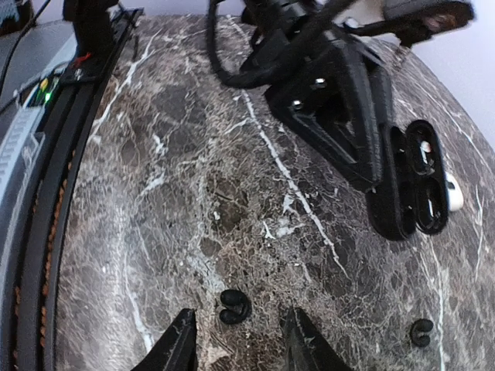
left/right distance from the fingertips to the dark earbud near (234, 301)
=> Left: 0.2 inches.
Measured only along the gripper's pointing direction, how far away from the fingertips is the dark earbud near (234, 301)?
[a] 2.4 inches
[b] 10.3 inches
[c] 5.0 inches
=> a
